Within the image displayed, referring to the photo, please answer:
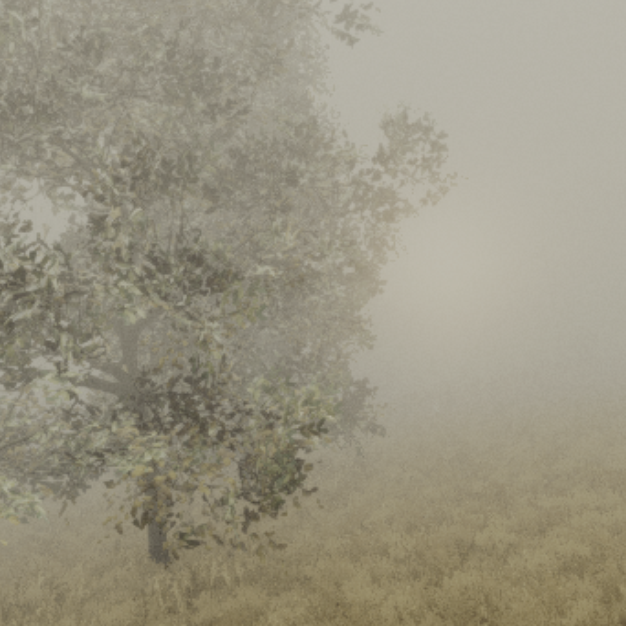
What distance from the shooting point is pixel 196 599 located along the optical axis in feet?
35.6

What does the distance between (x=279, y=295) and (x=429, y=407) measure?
30861mm

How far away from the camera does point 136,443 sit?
9866 millimetres

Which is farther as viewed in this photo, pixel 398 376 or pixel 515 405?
pixel 398 376

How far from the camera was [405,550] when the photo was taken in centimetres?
1085

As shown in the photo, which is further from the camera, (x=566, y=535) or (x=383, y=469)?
(x=383, y=469)

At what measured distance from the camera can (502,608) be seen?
27.3ft

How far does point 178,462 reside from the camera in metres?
9.61

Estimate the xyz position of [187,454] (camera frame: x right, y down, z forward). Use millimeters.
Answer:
(-1950, 2107, 9818)

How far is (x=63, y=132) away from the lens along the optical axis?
882 cm

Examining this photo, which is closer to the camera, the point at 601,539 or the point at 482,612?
the point at 482,612

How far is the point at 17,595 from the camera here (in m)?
11.9

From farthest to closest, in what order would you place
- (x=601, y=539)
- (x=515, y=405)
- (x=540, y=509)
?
1. (x=515, y=405)
2. (x=540, y=509)
3. (x=601, y=539)

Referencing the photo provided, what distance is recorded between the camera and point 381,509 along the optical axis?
1369 cm

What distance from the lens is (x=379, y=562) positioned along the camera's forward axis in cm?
1045

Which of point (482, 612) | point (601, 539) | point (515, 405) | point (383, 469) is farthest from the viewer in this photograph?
point (515, 405)

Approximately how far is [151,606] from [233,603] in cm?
124

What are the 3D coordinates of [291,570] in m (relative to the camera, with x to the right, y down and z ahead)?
(-0.32, 4.15, 10.76)

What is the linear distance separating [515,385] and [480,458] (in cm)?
2790

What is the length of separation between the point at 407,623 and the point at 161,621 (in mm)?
3517
